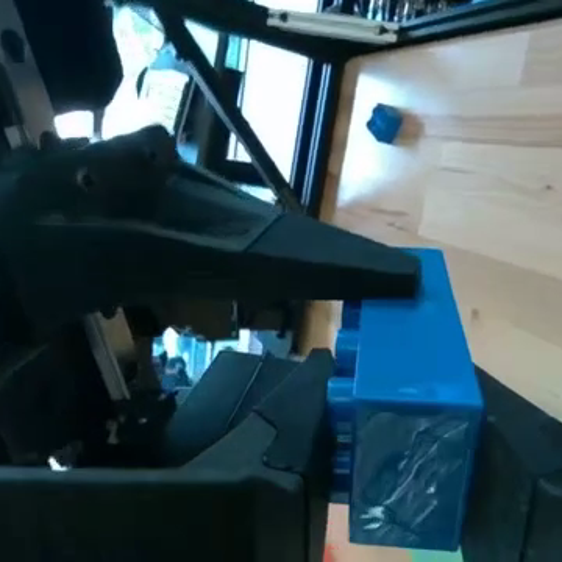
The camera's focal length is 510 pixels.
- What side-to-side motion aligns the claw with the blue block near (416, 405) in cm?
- right 0.1 centimeters
